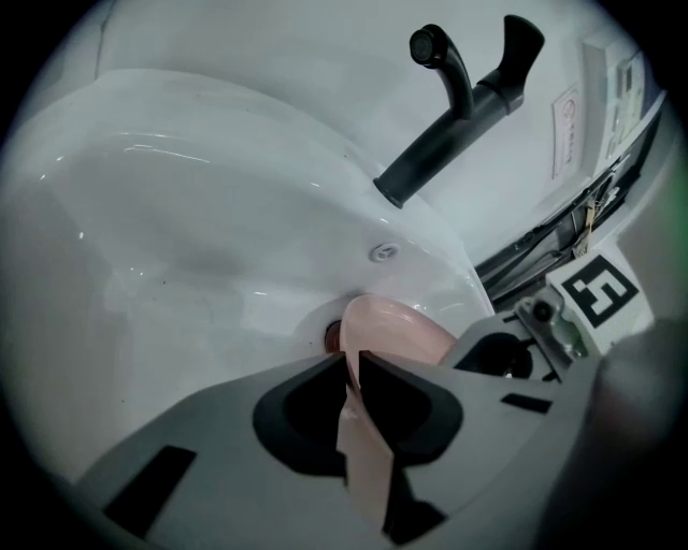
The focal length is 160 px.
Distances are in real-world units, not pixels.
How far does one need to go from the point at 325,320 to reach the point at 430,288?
0.656 ft

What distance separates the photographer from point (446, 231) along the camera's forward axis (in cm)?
28.9

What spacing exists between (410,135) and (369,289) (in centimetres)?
22.4

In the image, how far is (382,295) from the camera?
0.240 meters

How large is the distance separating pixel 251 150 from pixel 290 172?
0.029 meters

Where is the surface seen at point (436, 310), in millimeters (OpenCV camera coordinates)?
(192, 77, 313)

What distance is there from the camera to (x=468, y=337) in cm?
12.3

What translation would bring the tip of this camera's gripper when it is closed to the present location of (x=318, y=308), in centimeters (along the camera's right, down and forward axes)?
(-4.1, -1.3, 7.9)

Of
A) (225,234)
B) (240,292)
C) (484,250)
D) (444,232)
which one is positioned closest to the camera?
(225,234)

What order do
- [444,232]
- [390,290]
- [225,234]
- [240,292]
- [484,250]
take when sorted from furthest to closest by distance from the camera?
1. [484,250]
2. [444,232]
3. [390,290]
4. [240,292]
5. [225,234]

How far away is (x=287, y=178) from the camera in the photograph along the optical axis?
0.091 metres

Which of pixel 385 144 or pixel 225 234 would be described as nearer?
pixel 225 234

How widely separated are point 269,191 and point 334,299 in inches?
5.76

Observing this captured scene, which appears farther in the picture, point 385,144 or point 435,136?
point 385,144

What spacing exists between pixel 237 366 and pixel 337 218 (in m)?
0.154

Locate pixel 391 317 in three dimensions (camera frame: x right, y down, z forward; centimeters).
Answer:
(6.3, 5.9, 21.5)

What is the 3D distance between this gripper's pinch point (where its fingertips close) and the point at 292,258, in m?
0.094

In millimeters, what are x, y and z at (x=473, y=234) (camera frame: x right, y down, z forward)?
(354, -112, 377)

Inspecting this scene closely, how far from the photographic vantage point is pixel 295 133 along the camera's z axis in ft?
0.361

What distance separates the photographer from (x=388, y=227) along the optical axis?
15.0 cm

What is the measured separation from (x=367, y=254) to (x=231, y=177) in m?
0.132

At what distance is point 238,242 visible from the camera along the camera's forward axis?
11.0cm

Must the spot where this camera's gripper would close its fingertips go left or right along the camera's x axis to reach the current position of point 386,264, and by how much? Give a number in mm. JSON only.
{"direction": "right", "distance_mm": 40}

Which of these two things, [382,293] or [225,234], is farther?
[382,293]

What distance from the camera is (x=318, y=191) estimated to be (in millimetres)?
107

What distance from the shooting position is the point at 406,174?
142 millimetres

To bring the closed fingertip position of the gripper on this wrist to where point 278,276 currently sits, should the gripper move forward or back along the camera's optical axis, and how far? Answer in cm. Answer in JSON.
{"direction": "forward", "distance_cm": 4.2}
